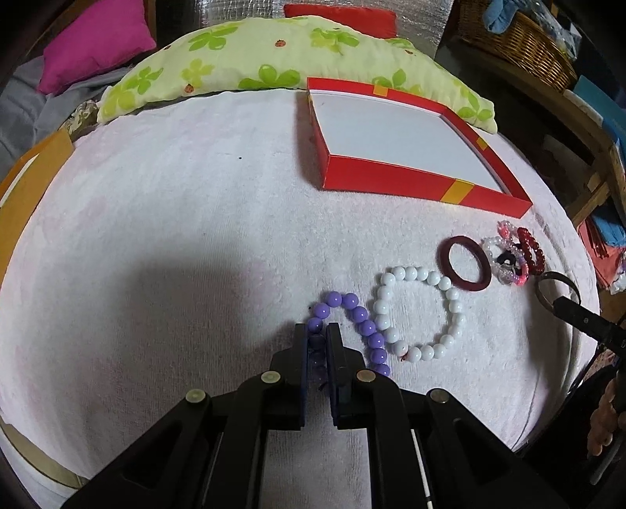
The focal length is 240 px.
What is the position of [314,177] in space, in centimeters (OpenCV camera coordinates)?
(0.1, -7.8, 19.5)

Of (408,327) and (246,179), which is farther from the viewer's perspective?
(246,179)

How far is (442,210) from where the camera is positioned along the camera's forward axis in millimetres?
192

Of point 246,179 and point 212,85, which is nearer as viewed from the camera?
point 246,179

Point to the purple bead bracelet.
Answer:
(354, 313)

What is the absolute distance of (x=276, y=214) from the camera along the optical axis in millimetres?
168

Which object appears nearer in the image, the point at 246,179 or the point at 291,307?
the point at 291,307

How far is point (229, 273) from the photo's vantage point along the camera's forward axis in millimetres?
141

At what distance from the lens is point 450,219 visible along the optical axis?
0.616 ft

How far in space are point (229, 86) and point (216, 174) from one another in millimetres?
266

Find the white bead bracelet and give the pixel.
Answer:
(416, 313)

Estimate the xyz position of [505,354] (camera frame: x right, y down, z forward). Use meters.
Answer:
(0.147, 0.066, 0.130)

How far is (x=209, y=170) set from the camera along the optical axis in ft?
0.617

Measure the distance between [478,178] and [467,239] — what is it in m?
0.131

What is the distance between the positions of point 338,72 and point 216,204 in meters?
0.341

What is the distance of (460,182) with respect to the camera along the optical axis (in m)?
0.171

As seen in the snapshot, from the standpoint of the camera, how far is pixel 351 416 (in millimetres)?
66

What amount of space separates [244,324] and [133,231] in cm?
11.9

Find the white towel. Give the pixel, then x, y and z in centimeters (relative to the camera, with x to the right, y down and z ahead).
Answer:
(156, 243), at (-11.1, -1.8, 14.4)

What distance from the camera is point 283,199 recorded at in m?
0.177
